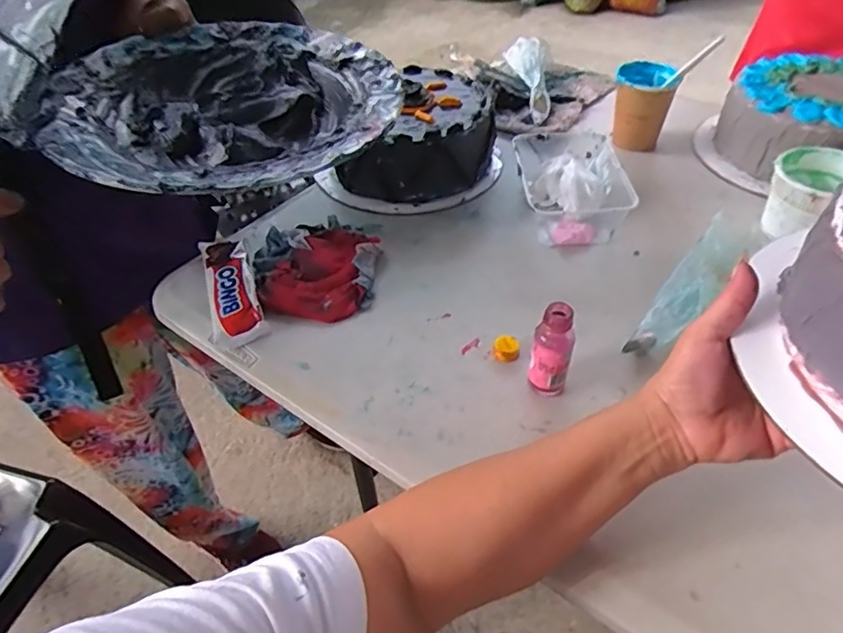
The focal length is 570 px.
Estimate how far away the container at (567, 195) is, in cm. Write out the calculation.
Edges: (524, 194), (637, 194)
Physical size: about 13.2 cm
Size in the image = 637 - 524 = 113 px
Distance = focal length * physical size / size in the image = 570 * 13.2 / 113 = 66.6 cm
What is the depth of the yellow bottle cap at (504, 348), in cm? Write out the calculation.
Edges: (492, 348), (519, 348)
Physical size: about 2.5 cm
Size in the image = 519 - 492 = 27 px
Distance = focal length * physical size / size in the image = 570 * 2.5 / 27 = 52.8 cm
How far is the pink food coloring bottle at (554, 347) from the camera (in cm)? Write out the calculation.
Edges: (560, 301), (545, 394)
Physical size: about 7.6 cm
Size in the image = sqrt((560 - 545)^2 + (394 - 301)^2) = 94 px
Distance = focal length * physical size / size in the image = 570 * 7.6 / 94 = 46.1 cm
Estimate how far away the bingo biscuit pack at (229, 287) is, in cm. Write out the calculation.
Edges: (226, 240), (241, 346)
Physical size: about 10.8 cm
Size in the image = sqrt((241 - 226)^2 + (346 - 240)^2) = 107 px
Distance = focal length * physical size / size in the image = 570 * 10.8 / 107 = 57.5 cm
